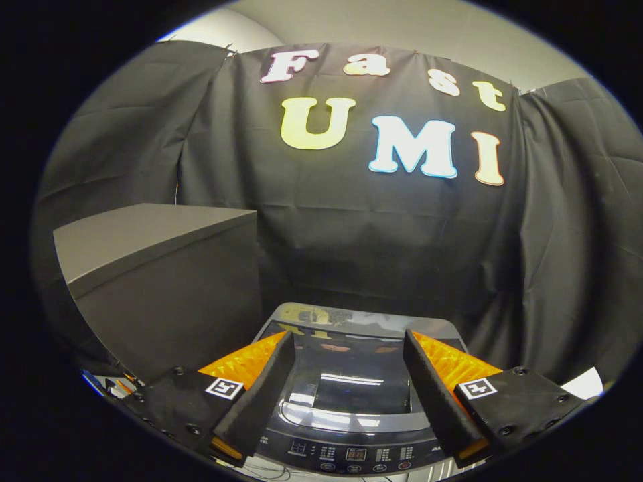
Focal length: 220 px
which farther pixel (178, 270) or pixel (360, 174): Pixel (360, 174)
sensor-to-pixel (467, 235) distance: 77.2 centimeters
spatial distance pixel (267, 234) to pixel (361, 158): 51.9 centimeters
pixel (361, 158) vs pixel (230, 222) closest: Pixel (230, 222)
